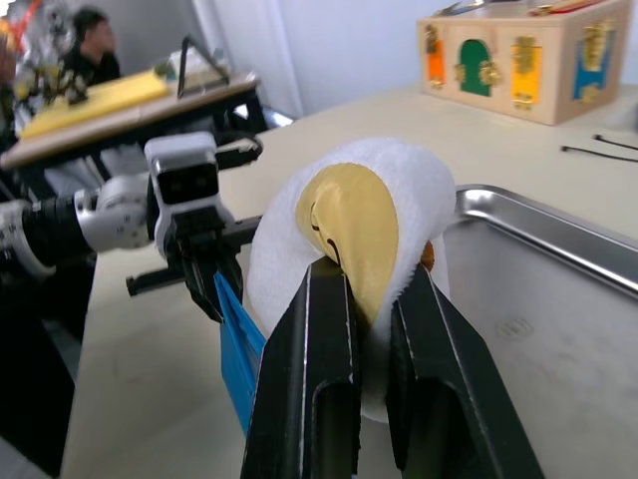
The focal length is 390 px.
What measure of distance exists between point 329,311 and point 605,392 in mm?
238

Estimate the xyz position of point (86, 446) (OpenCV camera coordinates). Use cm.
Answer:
(-16.0, 14.5, 26.6)

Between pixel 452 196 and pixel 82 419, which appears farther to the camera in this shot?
pixel 82 419

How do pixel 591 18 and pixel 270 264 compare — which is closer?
pixel 270 264

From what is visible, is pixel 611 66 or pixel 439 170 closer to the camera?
pixel 439 170

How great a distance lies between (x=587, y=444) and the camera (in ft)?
0.654

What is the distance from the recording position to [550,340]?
0.840 ft

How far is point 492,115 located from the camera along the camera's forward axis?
61.9cm

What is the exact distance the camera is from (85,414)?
0.289 meters

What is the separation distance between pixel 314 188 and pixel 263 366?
0.157ft

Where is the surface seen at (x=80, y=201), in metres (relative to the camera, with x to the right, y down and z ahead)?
(-0.211, -0.031, 0.341)

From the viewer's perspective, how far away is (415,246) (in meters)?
0.070

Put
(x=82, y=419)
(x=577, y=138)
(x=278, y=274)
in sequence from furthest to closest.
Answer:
(x=577, y=138) > (x=82, y=419) > (x=278, y=274)

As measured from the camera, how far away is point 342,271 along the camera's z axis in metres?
0.076

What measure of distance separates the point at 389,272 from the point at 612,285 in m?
0.298

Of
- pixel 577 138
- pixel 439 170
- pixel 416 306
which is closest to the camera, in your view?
pixel 416 306

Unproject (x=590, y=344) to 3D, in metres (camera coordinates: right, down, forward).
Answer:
(0.175, 0.070, 0.249)

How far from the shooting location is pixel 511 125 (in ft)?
1.890

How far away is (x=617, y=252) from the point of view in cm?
29.4

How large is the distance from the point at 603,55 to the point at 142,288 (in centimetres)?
60.3

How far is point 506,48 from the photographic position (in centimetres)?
55.1

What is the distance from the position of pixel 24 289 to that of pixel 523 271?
0.425m

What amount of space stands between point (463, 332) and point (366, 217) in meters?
0.027
